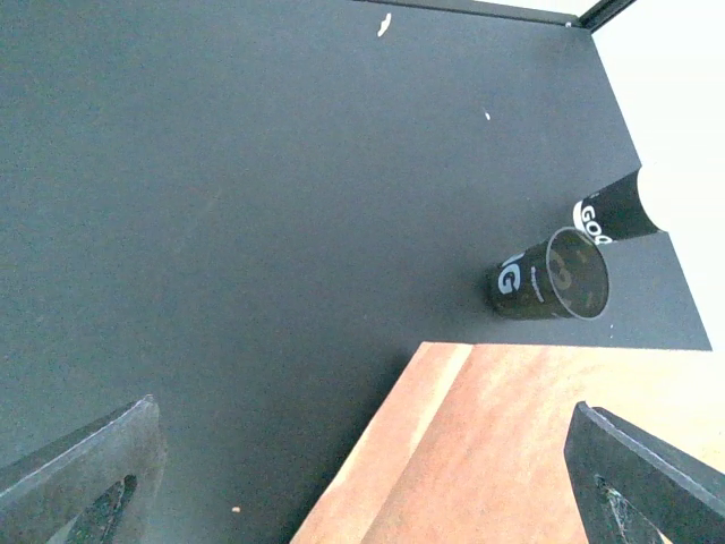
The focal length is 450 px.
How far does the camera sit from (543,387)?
0.25 meters

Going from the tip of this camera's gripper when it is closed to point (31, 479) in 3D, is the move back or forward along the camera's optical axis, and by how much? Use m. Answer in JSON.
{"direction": "back", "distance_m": 0.035}

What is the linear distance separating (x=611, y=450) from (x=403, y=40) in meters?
0.52

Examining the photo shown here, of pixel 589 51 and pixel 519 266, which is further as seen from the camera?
pixel 589 51

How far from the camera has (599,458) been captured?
0.08 m

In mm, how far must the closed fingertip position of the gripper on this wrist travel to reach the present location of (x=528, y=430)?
165

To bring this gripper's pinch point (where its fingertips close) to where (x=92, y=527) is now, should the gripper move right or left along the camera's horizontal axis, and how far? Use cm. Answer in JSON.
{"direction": "left", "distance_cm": 4.9}

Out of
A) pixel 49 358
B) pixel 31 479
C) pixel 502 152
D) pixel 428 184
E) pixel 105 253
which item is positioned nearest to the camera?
pixel 31 479

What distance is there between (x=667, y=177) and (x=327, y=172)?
1.173 ft

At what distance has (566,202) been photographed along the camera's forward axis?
57.7 cm

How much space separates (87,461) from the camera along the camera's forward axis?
2.77 inches

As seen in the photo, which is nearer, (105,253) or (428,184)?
(105,253)

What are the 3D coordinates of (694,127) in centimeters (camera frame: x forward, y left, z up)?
(67.0, -50.4, 22.5)

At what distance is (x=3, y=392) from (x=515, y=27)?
691 millimetres

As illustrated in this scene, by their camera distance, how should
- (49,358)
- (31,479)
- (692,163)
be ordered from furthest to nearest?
(692,163), (49,358), (31,479)

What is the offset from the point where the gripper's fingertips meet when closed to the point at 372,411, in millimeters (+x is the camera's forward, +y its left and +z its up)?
(285, -6, -84)

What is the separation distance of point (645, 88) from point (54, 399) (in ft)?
2.86

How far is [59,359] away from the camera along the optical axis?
0.932 feet

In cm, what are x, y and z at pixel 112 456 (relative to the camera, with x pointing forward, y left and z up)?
(7.7, 4.4, -3.2)

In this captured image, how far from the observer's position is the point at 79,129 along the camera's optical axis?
1.051 ft

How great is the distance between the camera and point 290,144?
40.2cm

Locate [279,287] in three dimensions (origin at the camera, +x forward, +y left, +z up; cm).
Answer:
(36.6, 7.0, -1.0)

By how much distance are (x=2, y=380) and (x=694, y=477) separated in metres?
0.34

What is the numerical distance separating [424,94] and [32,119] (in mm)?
367

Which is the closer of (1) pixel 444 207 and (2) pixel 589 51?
(1) pixel 444 207

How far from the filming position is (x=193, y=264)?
1.107 feet

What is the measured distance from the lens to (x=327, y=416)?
362mm
